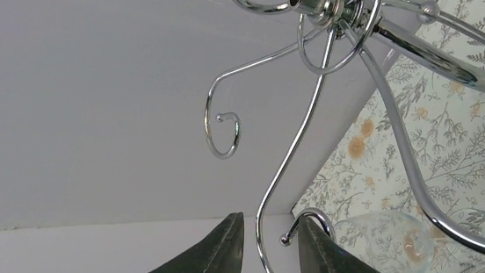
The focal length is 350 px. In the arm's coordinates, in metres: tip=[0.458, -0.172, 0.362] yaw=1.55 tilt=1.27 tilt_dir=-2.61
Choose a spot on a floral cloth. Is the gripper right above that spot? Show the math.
Floral cloth: pixel (461, 145)
Where the gripper would land: right of the picture
Offset right in the picture: about -0.116 m
Offset up in the picture: about 0.085 m
Picture right, in the arm's axes = (cos(yaw), sin(yaw)) = (cos(1.55), sin(1.55)) = (0.021, 1.000)
Picture up, in the arm's axes = (-sin(yaw), cos(yaw)) = (-1.000, 0.021)
Move = offset right * picture right + offset up * picture up = -0.116 * (0.021, 1.000) + 0.085 * (-1.000, 0.021) = (-0.087, -0.114) m
New position = tip + move = (0.458, -0.172) + (-0.087, -0.114) = (0.371, -0.286) m
Distance to move = sqrt((-0.087)^2 + (-0.114)^2) = 0.143 m
Lined up (within 0.02 m)? 0.143 >= 0.02, so no
